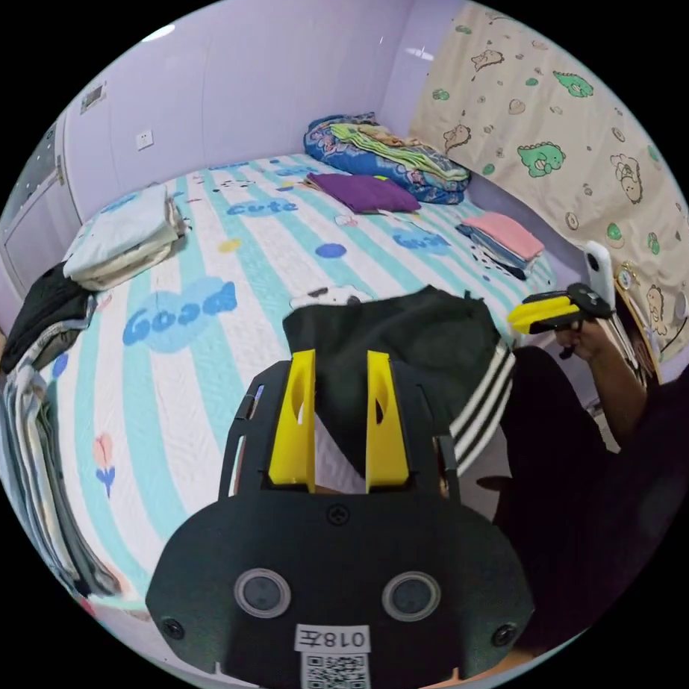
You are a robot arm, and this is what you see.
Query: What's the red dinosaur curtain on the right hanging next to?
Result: The curtain is beige, not red; it's beside the bed.
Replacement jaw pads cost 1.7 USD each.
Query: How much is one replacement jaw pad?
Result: One replacement jaw pad costs 1.7 USD.
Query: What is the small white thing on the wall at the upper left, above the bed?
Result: A wall power outlet
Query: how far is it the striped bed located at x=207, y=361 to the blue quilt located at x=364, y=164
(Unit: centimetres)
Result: It comes to 167.6 cm.
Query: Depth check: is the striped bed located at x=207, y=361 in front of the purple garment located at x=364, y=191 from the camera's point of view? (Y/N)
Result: Y
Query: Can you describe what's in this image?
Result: A fisheye view of a bedroom where a gripper with yellow jaws is over a bed holding folded clothes, with a person holding a second gripper at the right.
